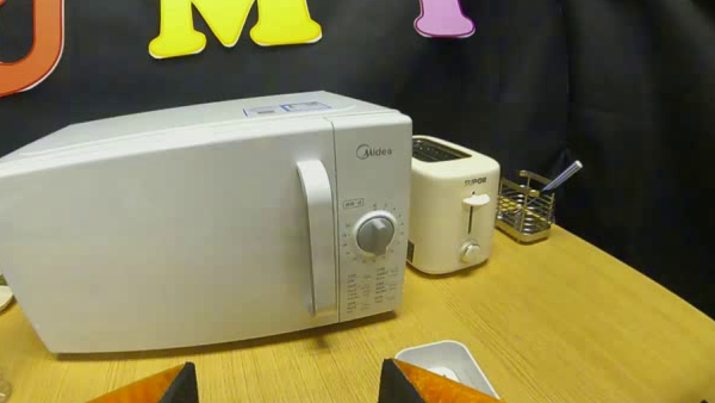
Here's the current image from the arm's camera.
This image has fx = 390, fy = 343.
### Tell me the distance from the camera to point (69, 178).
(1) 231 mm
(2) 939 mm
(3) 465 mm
1

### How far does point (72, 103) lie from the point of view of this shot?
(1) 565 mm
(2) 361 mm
1

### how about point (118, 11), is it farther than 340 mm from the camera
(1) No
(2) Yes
2

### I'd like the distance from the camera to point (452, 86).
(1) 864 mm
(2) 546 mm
1

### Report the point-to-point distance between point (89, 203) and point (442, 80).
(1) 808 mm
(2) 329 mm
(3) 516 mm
1

